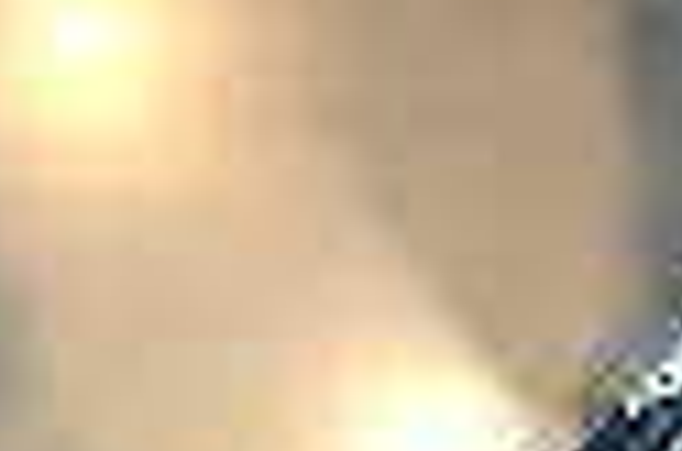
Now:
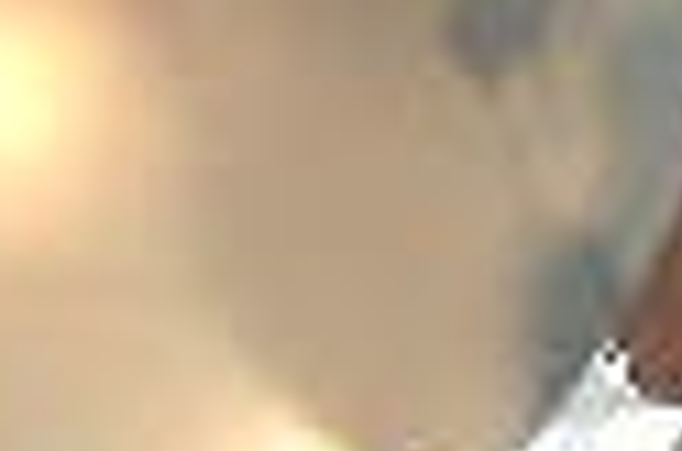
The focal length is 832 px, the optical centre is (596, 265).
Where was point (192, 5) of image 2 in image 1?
out of view
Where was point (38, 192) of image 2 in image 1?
[149, 101]
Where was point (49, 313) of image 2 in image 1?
[165, 225]
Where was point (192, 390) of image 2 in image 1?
[316, 301]
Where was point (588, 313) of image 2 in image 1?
out of view
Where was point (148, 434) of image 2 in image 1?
[271, 347]
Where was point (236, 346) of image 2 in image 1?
[360, 254]
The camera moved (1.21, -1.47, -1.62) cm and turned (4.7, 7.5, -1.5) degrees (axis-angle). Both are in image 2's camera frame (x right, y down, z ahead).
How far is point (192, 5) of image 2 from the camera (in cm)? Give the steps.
Same point in image 1: out of view, so can't triangulate
Estimated depth: about 30.8 cm
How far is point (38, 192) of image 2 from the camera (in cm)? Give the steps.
Same point in image 1: (149, 101)
Lens distortion: too large to triangulate
Estimated depth: about 26.9 cm
